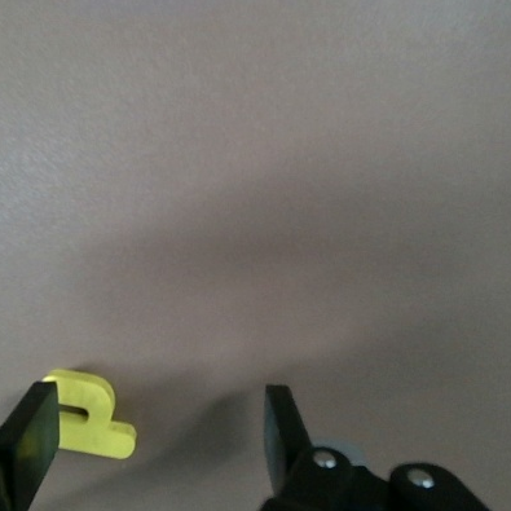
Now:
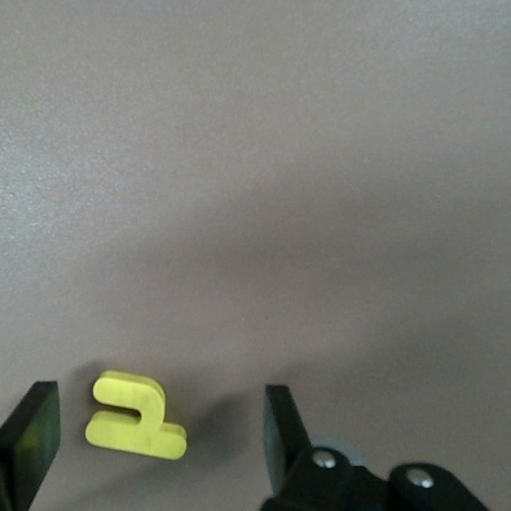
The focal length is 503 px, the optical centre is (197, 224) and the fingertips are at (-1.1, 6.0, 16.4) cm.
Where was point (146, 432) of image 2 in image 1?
[94, 431]
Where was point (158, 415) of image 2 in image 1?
[105, 414]
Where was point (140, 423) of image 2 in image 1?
[87, 422]
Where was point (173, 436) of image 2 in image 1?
[122, 435]
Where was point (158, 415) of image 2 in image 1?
[105, 414]
